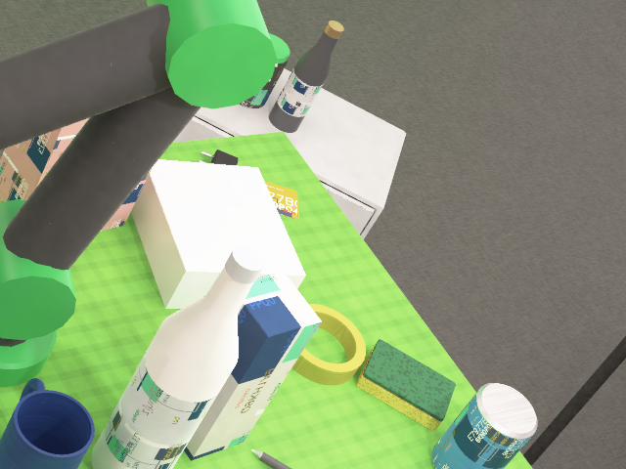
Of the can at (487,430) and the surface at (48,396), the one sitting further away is the can at (487,430).
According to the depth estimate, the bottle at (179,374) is 1.25 meters from the camera.
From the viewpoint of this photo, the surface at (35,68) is 1.15 meters away.
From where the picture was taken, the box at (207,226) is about 1.58 meters away.
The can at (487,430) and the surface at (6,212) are 0.54 meters apart.
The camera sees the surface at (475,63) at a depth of 4.08 meters.
